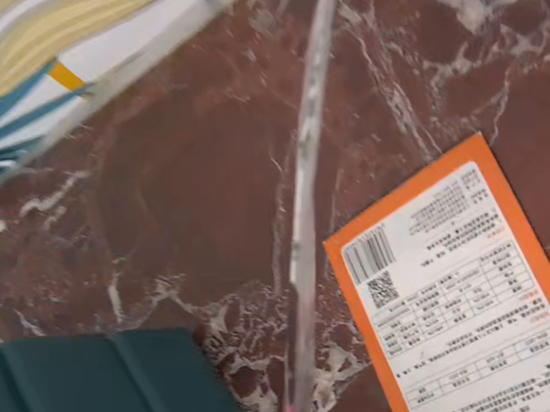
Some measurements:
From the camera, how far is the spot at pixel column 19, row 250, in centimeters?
approximately 59.0cm
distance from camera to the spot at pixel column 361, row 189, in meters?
approximately 0.355m
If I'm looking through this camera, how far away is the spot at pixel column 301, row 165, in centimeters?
approximately 37.4cm
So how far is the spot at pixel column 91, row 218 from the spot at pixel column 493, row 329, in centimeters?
approximately 36.6cm
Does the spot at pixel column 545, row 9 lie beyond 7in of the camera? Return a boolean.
true
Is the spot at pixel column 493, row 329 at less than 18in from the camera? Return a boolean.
true
